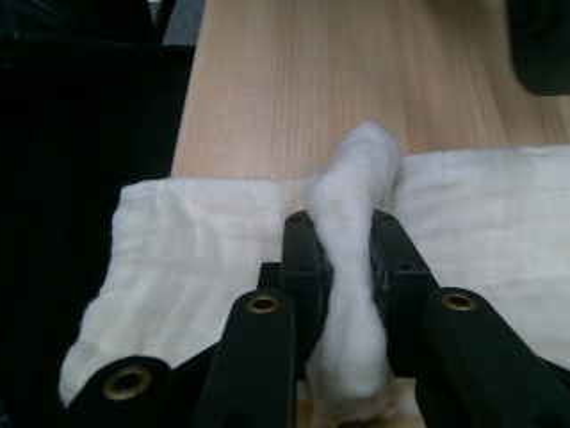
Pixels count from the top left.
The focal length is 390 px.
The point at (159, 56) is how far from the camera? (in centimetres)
24.2 cm
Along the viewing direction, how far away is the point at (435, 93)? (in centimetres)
13.8 cm
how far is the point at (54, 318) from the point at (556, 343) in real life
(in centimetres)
19.1 cm
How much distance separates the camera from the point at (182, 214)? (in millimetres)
101 mm
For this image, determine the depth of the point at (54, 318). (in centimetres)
17.8 cm
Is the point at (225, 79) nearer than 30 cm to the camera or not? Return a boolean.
true
